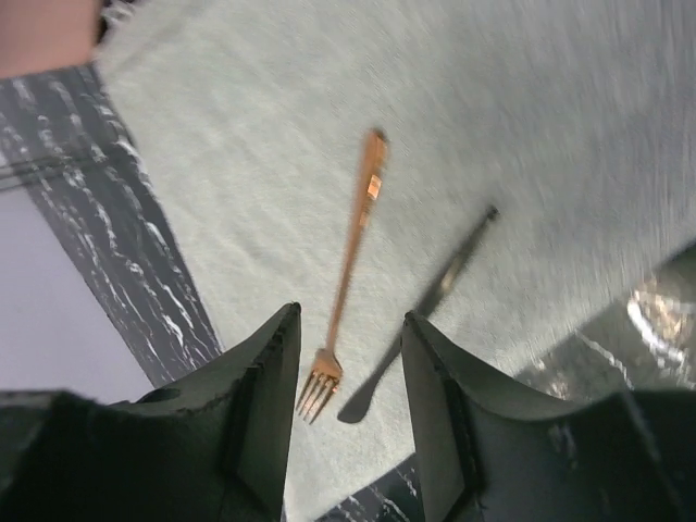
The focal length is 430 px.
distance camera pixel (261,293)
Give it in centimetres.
30.9 cm
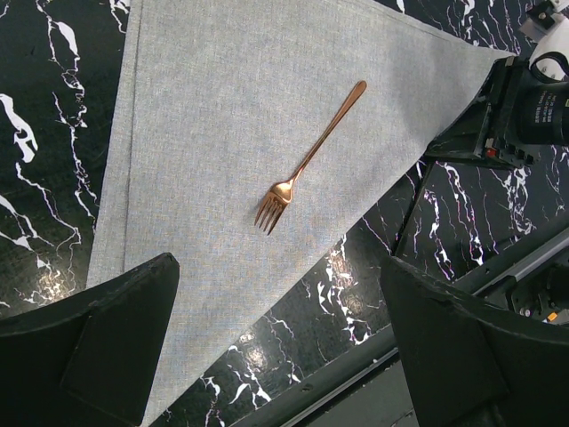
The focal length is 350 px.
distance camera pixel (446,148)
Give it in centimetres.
39.8 cm
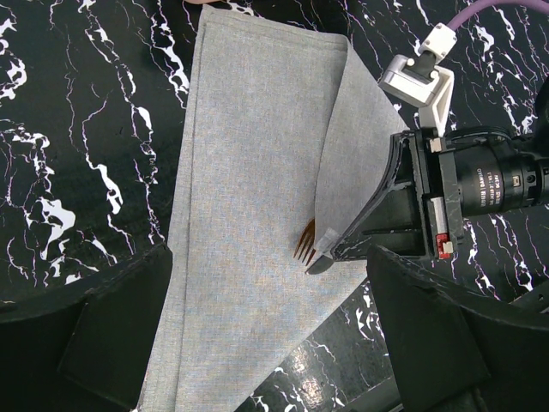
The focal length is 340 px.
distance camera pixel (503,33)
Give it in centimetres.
50.1 cm
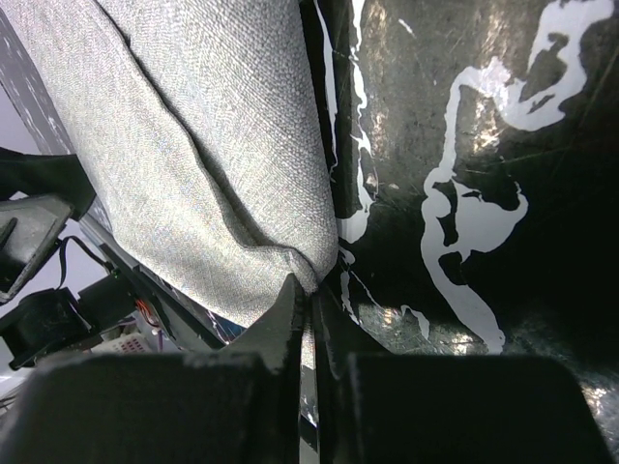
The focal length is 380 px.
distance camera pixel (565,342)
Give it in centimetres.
8.3 cm
